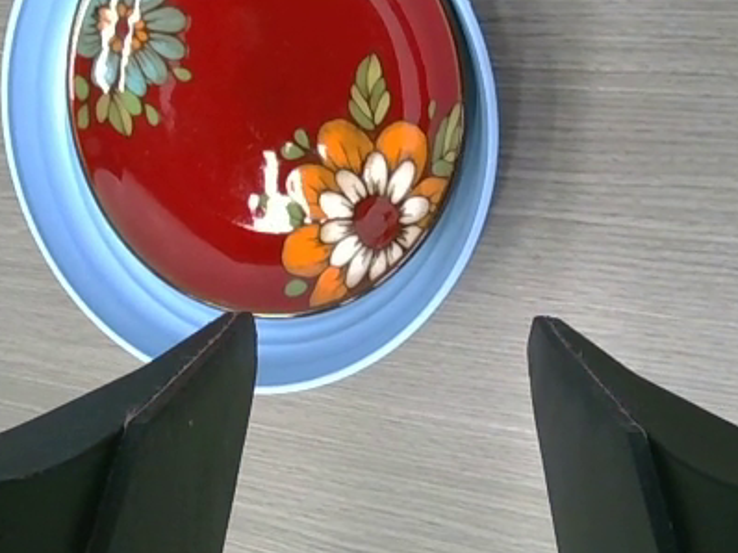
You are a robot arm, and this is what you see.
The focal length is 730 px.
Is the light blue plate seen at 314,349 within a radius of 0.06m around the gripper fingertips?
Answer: no
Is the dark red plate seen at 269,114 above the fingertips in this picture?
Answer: Yes.
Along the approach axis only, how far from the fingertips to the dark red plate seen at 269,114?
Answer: 4.9in forward.
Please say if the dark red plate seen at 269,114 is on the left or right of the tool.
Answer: Left for the dark red plate seen at 269,114.
